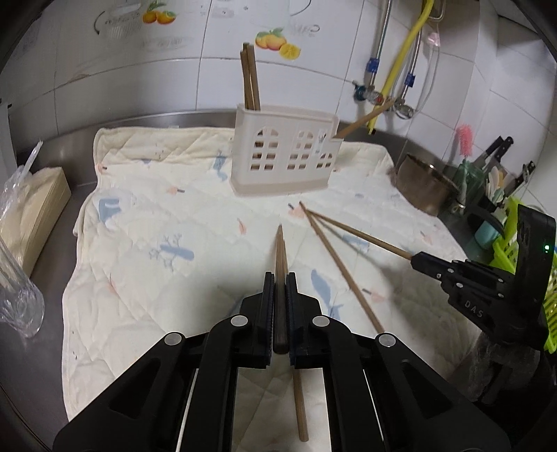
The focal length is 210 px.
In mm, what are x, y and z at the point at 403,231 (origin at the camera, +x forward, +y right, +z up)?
(362, 233, -13)

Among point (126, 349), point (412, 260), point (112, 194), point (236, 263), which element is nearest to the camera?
point (126, 349)

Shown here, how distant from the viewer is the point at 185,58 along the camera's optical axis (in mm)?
277

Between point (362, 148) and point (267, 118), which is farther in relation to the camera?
point (362, 148)

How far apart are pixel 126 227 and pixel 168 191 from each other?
0.10 metres

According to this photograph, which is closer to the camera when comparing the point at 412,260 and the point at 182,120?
the point at 412,260

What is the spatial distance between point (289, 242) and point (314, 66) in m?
0.39

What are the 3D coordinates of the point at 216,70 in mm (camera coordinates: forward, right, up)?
(320, -122, 294)

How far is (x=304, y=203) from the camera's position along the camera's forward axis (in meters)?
0.37

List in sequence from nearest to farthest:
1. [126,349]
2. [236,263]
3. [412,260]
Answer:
[126,349]
[412,260]
[236,263]

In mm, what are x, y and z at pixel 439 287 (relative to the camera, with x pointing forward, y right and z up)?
(264, 254, -101)

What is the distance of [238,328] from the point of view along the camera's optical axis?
0.227 feet

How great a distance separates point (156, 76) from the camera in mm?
278

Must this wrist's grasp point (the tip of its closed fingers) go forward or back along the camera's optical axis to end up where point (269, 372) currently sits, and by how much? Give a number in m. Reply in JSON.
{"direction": "forward", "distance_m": 0.028}

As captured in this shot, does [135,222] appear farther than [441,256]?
No

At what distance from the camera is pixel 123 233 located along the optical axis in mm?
237

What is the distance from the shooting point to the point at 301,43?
0.33 metres

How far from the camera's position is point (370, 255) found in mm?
297

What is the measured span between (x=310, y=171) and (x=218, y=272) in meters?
0.24

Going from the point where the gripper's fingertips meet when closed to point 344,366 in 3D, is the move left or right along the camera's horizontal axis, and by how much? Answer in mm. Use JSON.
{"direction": "right", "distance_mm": 19}

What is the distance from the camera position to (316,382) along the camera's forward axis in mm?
155

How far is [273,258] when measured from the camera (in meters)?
0.26

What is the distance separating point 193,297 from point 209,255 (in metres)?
0.06

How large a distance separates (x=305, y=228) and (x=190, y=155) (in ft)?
0.84

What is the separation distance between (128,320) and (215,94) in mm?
404

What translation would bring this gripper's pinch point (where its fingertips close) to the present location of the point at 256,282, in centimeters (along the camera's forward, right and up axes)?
(10.2, -2.7, -3.0)

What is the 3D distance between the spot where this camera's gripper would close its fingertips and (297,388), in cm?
11.4
